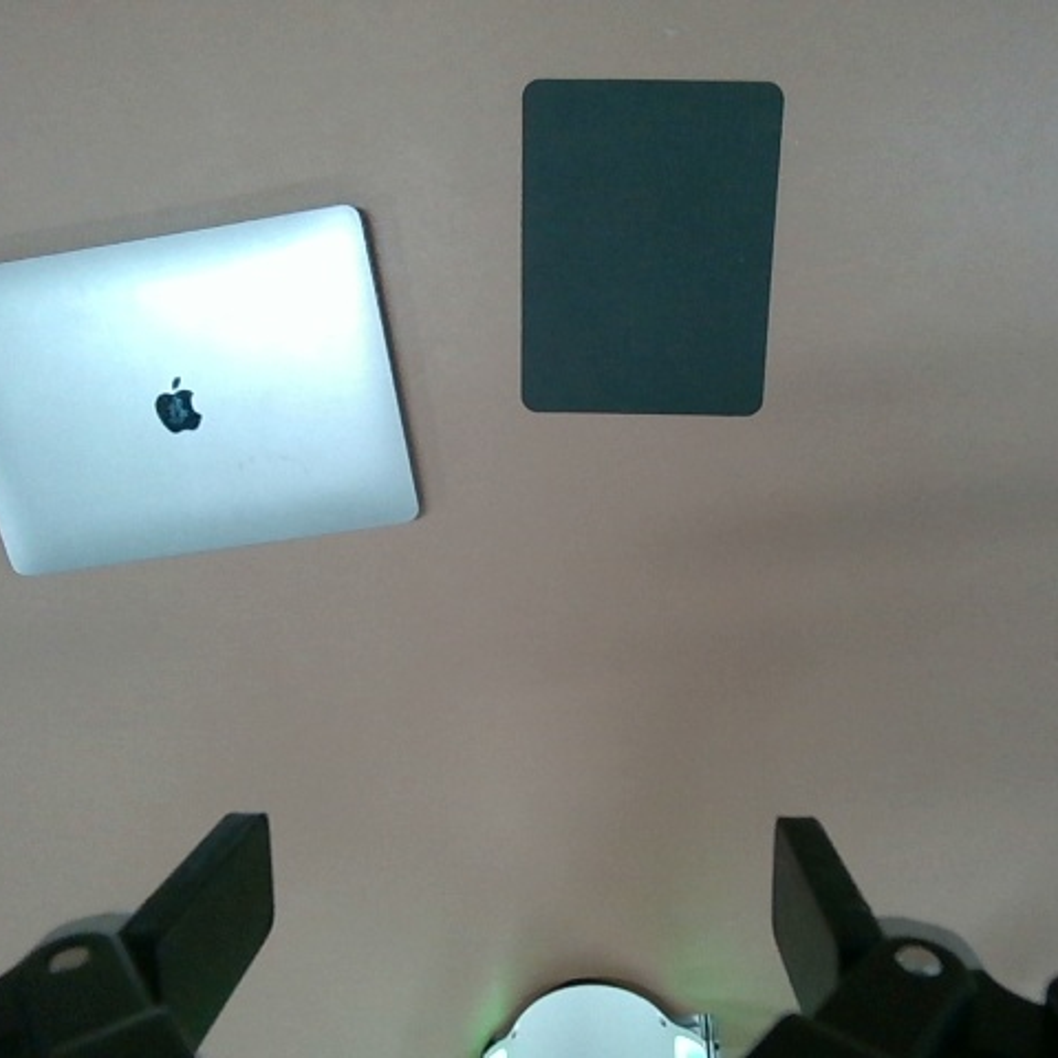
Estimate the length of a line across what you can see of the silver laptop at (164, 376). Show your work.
Physical size ≈ 21.1 cm
Endpoints: (142, 241), (194, 550)
Size in pixels = √((194 − 142)² + (550 − 241)²) = 313 px
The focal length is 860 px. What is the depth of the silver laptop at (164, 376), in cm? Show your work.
Depth = focal length × physical size / size in pixels = 860 × 21.1 / 313 = 58.0 cm
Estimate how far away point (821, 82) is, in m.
0.529
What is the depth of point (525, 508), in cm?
60.5
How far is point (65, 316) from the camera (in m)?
0.569
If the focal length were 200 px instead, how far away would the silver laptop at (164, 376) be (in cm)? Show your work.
Depth = focal length × physical size / size in pixels = 200 × 21.1 / 313 = 13.5 cm
